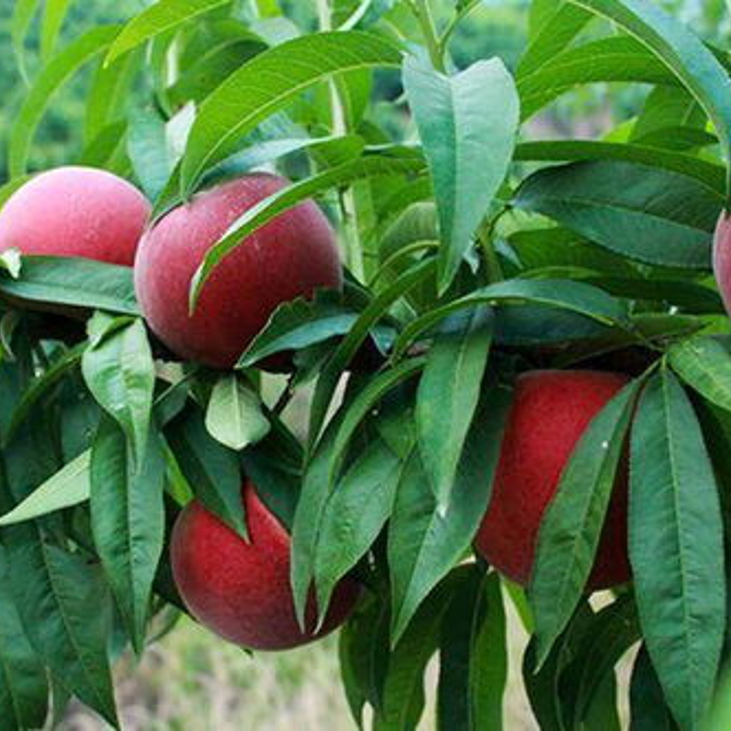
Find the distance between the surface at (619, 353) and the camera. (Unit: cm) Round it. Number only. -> 84
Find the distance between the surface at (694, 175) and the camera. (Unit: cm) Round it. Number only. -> 81
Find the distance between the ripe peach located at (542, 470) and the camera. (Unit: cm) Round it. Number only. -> 80
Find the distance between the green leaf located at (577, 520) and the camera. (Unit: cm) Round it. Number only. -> 76
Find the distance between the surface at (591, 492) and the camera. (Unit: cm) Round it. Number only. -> 76
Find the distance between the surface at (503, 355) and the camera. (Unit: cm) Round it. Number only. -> 84
